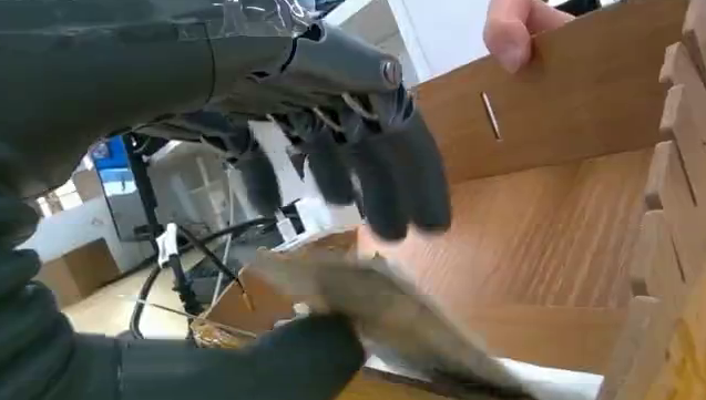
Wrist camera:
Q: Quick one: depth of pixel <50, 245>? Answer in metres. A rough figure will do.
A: The camera is 1.3 metres from pixel <50, 245>.
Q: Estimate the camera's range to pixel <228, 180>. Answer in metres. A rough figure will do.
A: Its depth is about 1.1 metres.
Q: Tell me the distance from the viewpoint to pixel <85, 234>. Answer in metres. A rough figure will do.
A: Approximately 1.4 metres.
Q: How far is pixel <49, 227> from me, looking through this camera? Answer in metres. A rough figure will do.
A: It's about 1.3 metres away.
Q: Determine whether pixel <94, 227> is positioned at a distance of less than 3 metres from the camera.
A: Yes.
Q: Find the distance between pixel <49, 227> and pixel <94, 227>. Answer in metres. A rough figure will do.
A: roughly 0.1 metres
